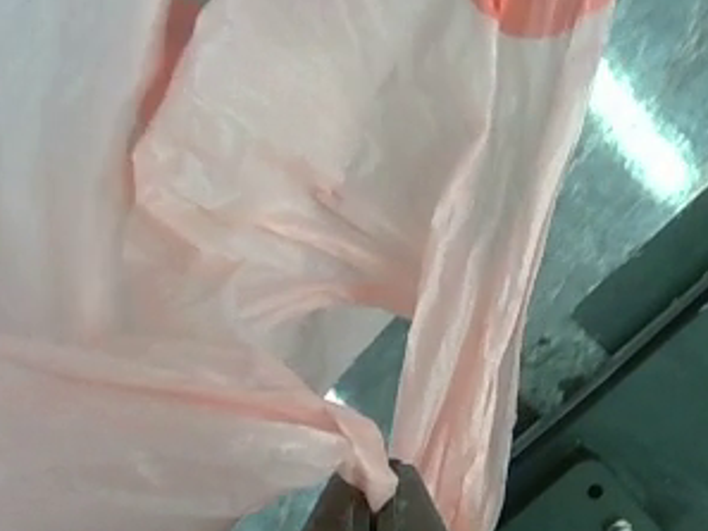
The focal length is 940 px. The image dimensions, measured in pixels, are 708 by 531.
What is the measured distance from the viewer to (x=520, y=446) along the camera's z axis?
1.215ft

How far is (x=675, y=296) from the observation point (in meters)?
0.366

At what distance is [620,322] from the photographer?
1.207ft

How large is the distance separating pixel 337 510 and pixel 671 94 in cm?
27.2

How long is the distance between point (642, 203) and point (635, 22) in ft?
0.212

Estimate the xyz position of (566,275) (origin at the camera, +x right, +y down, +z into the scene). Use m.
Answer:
(0.080, 0.004, 0.352)

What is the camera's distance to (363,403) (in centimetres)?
35.9

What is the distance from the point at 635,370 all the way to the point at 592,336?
0.022 m

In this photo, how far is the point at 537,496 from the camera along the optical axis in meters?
0.352

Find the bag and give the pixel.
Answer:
(91, 389)

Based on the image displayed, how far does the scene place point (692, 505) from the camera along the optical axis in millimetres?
364

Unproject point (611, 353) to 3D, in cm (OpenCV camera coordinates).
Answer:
(10.4, 3.6, 37.4)

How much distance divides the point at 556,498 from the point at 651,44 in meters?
0.172

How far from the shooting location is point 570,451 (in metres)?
0.362

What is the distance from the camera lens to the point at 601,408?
14.15 inches
